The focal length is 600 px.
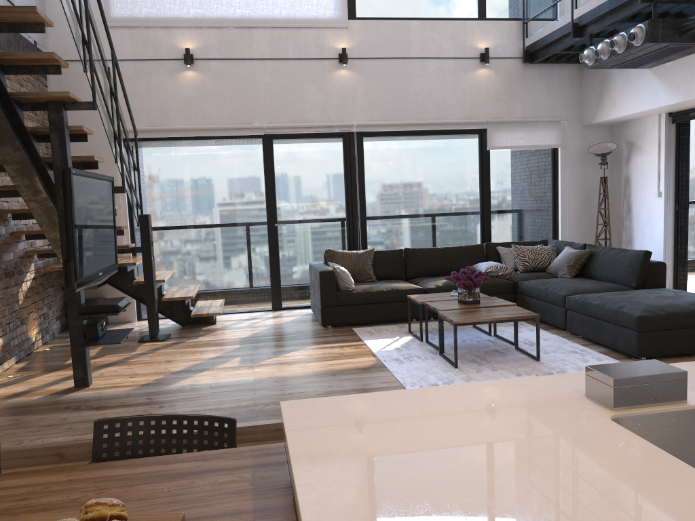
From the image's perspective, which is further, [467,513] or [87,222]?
[87,222]

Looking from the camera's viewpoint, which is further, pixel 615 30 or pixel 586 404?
pixel 615 30

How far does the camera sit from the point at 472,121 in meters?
7.18

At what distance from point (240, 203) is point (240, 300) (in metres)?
1.13

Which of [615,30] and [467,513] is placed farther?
[615,30]

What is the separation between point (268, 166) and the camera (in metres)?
6.93

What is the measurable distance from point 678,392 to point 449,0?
21.7 feet

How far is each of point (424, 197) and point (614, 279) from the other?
2.48 metres

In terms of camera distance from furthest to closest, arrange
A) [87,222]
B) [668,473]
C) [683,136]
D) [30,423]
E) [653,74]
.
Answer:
[683,136] > [653,74] > [87,222] > [30,423] > [668,473]

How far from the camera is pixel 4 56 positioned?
3.61 meters

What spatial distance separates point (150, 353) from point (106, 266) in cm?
108

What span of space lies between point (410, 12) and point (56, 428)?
19.1ft

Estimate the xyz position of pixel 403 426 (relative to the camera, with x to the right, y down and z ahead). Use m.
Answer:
(0.13, 0.37, 1.41)

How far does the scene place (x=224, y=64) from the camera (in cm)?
668

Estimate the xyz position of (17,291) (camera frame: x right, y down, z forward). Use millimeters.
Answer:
(-2858, 187, 5209)

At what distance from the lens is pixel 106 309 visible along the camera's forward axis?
4.15 m

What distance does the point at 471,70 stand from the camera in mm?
7162

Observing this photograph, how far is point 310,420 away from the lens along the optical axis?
1.47 m

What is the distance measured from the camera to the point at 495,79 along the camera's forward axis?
23.7 feet

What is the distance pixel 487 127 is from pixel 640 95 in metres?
1.67

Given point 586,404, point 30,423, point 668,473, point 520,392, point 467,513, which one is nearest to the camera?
point 467,513

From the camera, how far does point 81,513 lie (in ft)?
3.97

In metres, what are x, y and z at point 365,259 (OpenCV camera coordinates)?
(0.19, -0.11, 6.52)
